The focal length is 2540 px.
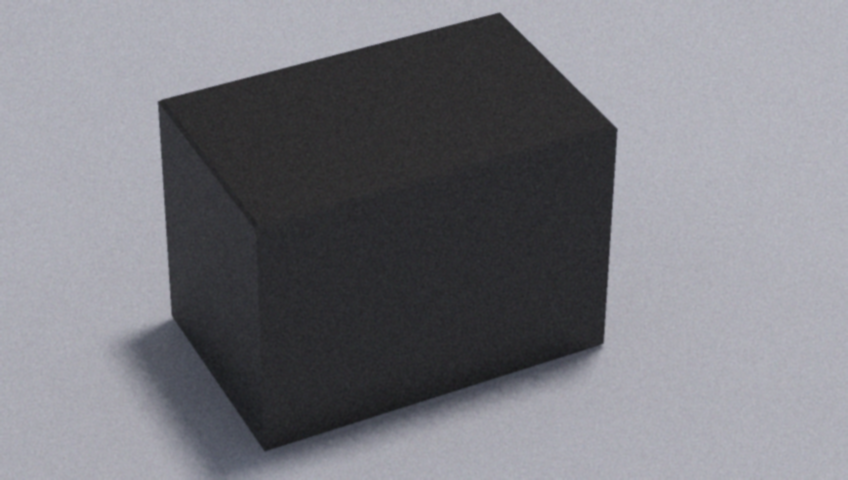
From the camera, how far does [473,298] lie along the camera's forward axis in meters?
0.508

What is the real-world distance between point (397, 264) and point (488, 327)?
31 millimetres

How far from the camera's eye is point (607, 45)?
0.631 metres

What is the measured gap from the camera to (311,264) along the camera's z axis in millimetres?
484

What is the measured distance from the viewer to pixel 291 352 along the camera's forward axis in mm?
494

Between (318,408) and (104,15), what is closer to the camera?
(318,408)

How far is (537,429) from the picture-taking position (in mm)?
512

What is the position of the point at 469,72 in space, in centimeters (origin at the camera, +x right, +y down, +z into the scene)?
(0.9, -3.4, 51.6)

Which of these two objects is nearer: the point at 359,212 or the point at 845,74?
the point at 359,212

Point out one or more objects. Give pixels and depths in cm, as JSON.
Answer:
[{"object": "box", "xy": [386, 225], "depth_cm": 48.7}]

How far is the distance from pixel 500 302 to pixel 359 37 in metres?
0.139

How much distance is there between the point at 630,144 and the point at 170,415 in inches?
5.54

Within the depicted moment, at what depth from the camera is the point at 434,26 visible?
63.7cm

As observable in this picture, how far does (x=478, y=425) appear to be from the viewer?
0.513 m

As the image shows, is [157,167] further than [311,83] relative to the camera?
Yes

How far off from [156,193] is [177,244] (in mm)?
58

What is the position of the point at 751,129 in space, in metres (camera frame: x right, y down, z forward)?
(0.078, -0.026, 0.601)

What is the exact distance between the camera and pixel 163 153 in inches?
20.22
